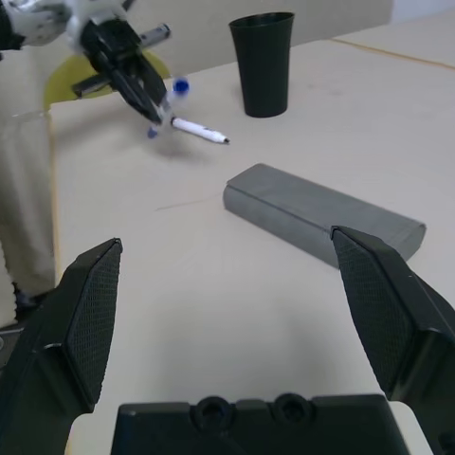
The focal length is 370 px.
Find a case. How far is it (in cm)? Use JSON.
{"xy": [320, 213], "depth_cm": 28.4}
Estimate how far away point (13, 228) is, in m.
1.18
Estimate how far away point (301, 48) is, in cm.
76.4
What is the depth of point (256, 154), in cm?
43.6
